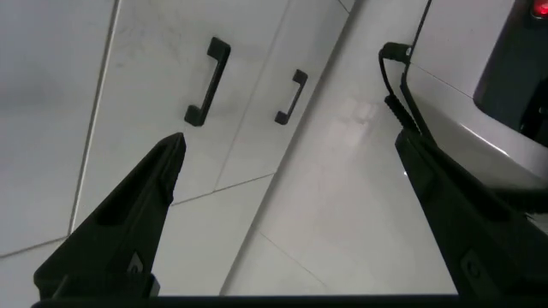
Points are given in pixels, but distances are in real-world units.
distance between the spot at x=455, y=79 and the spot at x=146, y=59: 15.0 in
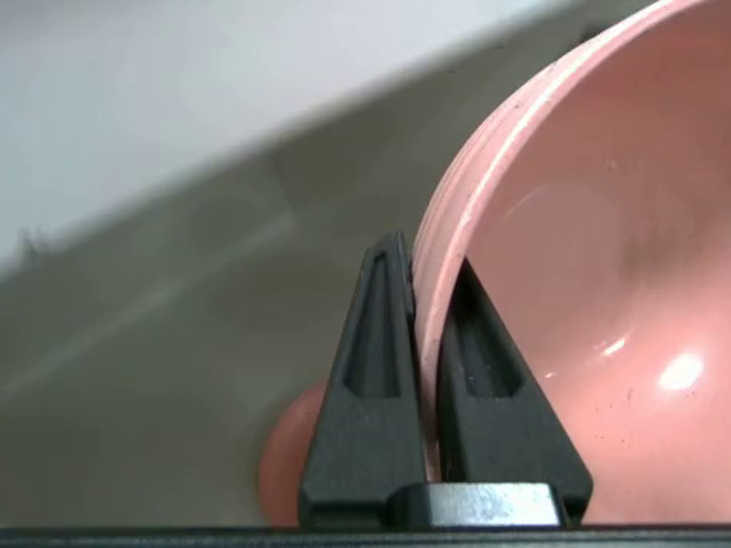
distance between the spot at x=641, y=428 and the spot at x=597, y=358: 1.0 in
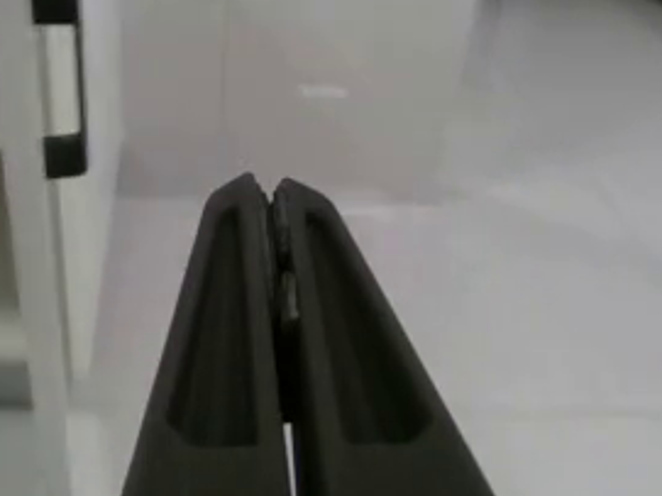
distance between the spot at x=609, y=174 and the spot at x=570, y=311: 16.1 in
